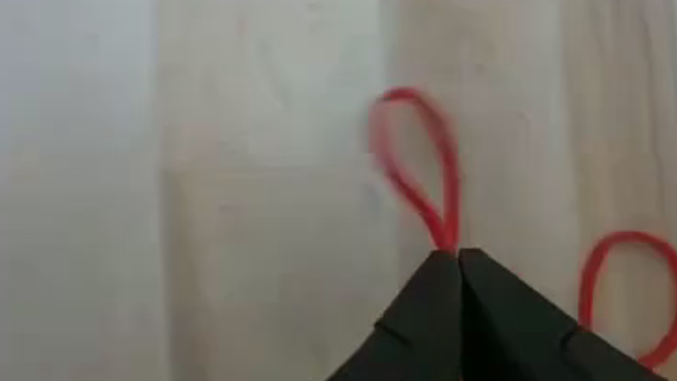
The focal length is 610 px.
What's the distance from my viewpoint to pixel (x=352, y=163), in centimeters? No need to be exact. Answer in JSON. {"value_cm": 13}
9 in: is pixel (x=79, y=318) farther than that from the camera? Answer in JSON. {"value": false}
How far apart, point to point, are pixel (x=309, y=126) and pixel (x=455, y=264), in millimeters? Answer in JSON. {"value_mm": 45}
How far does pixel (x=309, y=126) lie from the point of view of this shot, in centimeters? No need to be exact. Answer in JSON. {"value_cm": 13}
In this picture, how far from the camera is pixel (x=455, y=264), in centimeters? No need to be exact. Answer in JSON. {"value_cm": 10}
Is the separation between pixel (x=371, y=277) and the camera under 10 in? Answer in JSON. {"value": true}
